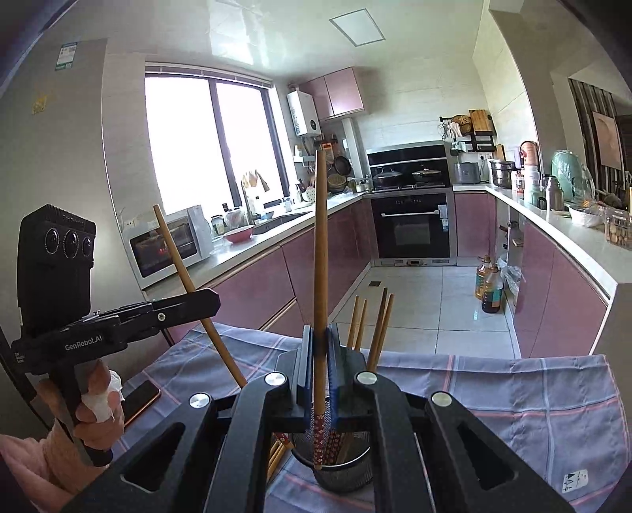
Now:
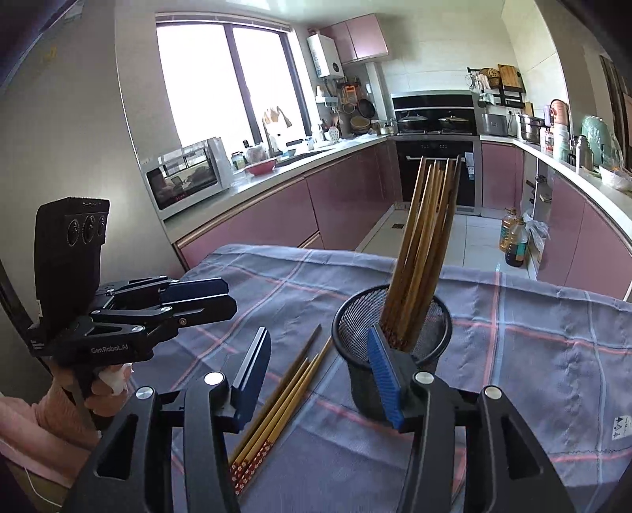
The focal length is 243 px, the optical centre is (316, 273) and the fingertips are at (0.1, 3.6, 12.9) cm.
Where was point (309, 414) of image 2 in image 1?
[279, 486]
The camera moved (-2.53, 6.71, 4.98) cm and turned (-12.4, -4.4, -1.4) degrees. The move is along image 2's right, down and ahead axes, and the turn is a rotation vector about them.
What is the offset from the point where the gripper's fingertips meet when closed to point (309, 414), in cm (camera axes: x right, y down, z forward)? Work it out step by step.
Same point in image 1: (279, 486)
Lens distortion: too large to triangulate
Estimated depth ≈ 21.0 cm
Right of the camera ≈ -0.7 cm
Down from the camera ≈ 14.0 cm
Offset = (right, down, depth) - fingertips = (-0.7, 14.0, 21.0) - (0.1, 3.6, 12.9) = (-0.8, 10.4, 8.1) cm
Between the fingers? no
